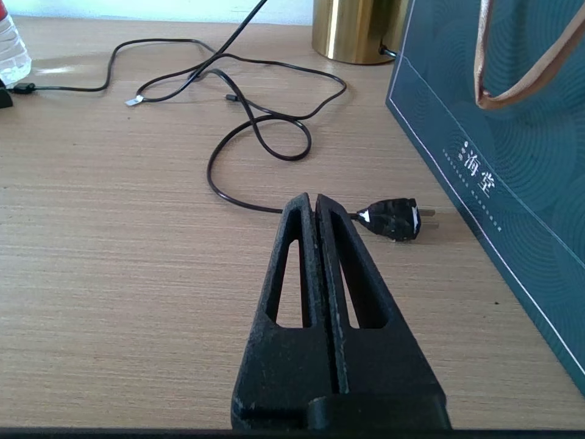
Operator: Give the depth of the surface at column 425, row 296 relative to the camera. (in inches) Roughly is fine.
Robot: 11 inches from the camera.
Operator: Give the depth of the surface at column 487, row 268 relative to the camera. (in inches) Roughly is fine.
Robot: 12 inches from the camera.
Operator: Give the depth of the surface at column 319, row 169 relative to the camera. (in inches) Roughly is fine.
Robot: 14 inches from the camera.
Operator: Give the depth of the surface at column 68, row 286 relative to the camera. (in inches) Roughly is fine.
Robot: 10 inches from the camera.
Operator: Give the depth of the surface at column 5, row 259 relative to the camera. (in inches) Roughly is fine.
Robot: 11 inches from the camera.
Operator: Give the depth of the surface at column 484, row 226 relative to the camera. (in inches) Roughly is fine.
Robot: 12 inches from the camera.
